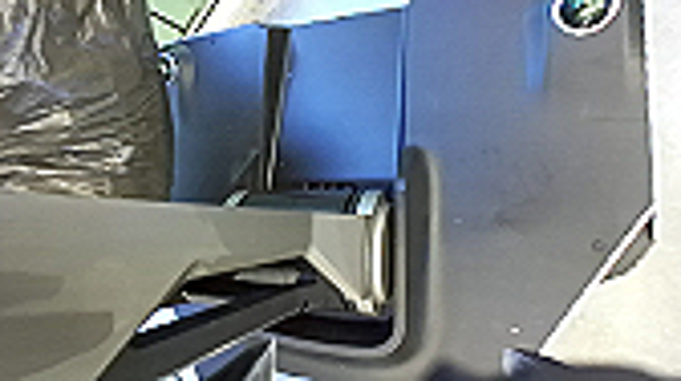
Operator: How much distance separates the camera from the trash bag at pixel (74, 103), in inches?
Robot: about 10.3 inches
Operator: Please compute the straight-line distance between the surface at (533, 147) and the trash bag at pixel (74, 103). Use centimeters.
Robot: about 39.8 centimeters
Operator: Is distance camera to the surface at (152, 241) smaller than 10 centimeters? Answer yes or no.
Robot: no
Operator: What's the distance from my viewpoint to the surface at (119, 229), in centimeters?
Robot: about 14.4 centimeters
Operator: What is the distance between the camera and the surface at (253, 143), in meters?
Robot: about 0.492 meters
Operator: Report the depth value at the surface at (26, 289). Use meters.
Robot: about 0.113 meters
